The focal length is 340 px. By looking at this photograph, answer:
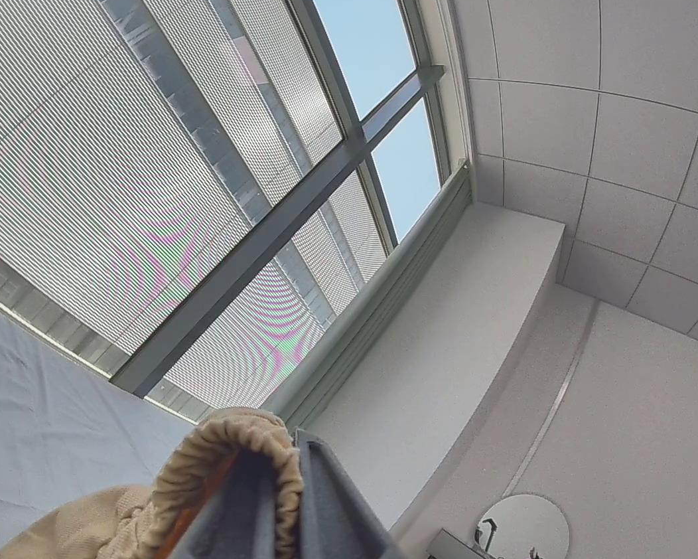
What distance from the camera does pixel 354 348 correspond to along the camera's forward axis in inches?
83.99

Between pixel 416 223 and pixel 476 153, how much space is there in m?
0.766

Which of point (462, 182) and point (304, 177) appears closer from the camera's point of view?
point (304, 177)

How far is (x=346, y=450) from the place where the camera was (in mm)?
1939

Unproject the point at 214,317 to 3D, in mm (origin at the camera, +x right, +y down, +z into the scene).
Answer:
(-569, 169, 1391)

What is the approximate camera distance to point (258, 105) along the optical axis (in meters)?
1.317

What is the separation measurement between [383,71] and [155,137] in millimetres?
1466

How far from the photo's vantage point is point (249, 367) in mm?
1705

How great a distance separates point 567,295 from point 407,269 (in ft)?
5.565

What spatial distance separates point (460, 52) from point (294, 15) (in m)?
1.140

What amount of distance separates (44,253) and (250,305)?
91.9 cm

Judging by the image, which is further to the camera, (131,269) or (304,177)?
(304,177)

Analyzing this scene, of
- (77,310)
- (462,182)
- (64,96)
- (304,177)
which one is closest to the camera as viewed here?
(64,96)

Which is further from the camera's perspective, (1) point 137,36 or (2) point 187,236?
(2) point 187,236

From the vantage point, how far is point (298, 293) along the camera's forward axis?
181.6 cm

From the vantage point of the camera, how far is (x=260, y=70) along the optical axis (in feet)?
4.136

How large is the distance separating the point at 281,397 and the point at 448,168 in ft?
6.946

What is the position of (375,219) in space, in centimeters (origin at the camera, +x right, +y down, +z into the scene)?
(17.0, -37.8, 217.5)

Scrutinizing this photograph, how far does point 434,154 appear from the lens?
255.6 centimetres

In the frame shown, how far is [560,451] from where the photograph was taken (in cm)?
222.7

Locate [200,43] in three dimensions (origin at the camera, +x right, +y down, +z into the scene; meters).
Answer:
(-0.516, -0.879, 1.017)

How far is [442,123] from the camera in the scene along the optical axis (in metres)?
2.429

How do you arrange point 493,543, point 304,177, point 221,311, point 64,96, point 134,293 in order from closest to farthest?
point 64,96 < point 134,293 < point 221,311 < point 304,177 < point 493,543
